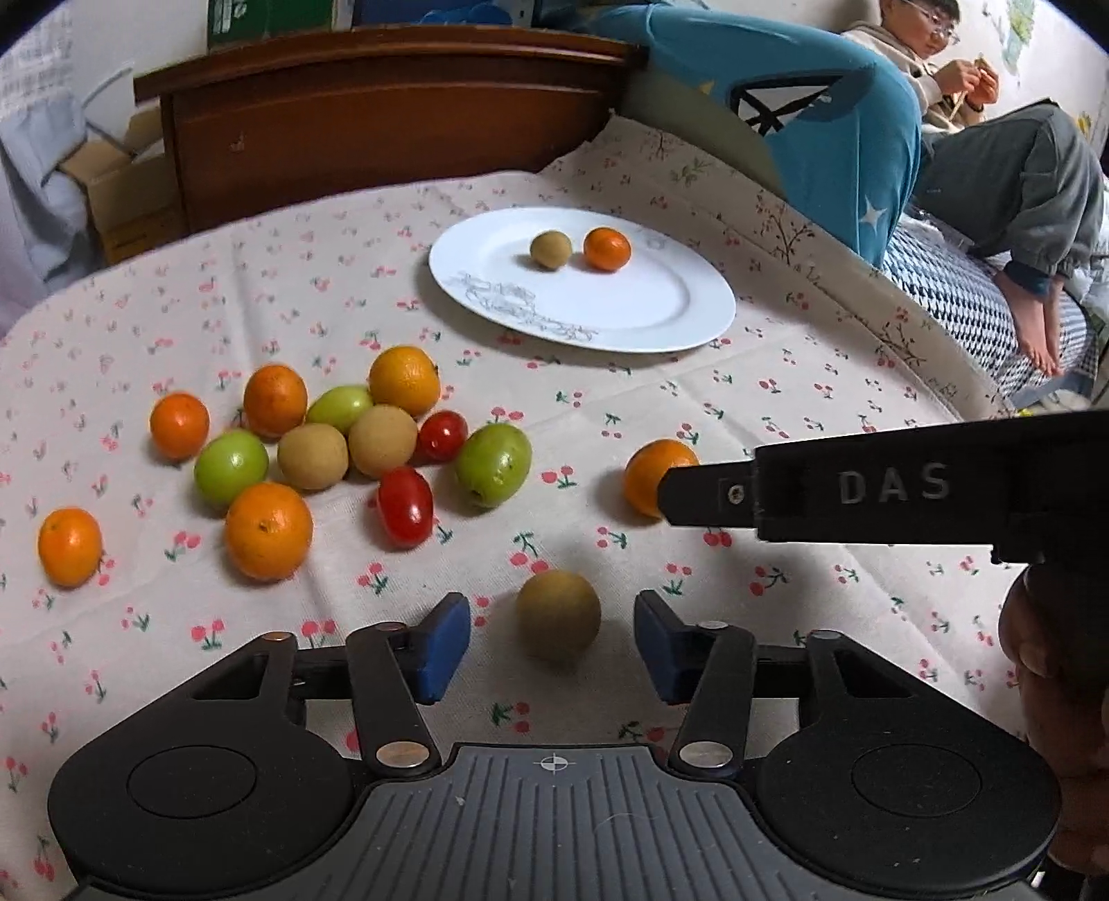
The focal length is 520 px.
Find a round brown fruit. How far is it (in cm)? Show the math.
Pixel: (557, 614)
Edges: (517, 618), (601, 618)
Span in the image = 601 − 517 = 84 px
True span ≈ 2.5 cm
Distance from the camera = focal length × true span / span in the image = 520 × 2.5 / 84 = 15.5 cm
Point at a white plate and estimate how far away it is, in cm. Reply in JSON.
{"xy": [623, 319], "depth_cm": 29.9}
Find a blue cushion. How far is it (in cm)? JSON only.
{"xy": [831, 139], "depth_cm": 26.7}
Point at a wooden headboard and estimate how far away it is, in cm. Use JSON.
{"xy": [381, 118], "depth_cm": 37.3}
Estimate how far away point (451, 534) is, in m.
0.189
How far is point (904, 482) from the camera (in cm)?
7.1
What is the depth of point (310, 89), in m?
0.319
